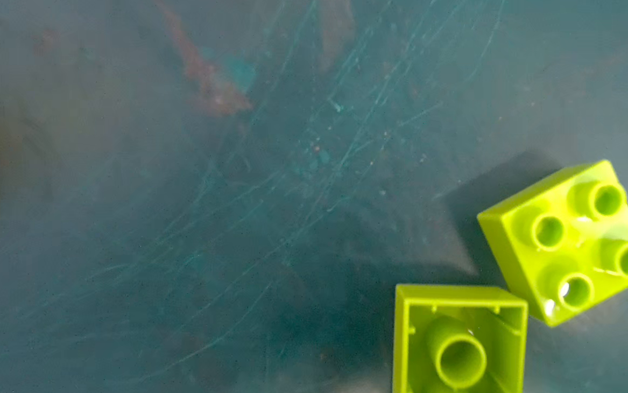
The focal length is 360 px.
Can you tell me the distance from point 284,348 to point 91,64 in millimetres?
100

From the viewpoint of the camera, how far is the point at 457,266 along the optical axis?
0.11 metres

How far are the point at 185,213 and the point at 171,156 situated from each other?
0.02 m

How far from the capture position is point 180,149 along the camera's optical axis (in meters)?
0.12

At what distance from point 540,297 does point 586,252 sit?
1.8cm

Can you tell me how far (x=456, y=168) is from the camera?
0.355 feet

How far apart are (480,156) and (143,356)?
0.397 ft

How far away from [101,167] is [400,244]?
0.09m

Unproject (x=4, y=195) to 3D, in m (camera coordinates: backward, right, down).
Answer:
(-0.125, -0.092, 0.000)

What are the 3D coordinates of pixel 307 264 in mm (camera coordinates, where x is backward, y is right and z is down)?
(-115, -1, 20)

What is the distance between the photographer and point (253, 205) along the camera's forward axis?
11.6cm

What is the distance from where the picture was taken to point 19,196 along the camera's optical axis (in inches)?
4.90

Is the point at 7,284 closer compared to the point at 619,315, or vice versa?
the point at 619,315

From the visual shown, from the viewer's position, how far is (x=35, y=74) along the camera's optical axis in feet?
0.40

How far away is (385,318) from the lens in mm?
112

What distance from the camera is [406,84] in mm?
110

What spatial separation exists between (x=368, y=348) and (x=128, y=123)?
0.10 m

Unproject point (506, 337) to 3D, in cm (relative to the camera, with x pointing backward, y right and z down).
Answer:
(-9.0, 5.2, 3.6)

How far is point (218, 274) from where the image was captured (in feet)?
0.39

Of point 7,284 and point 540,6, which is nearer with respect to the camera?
point 540,6
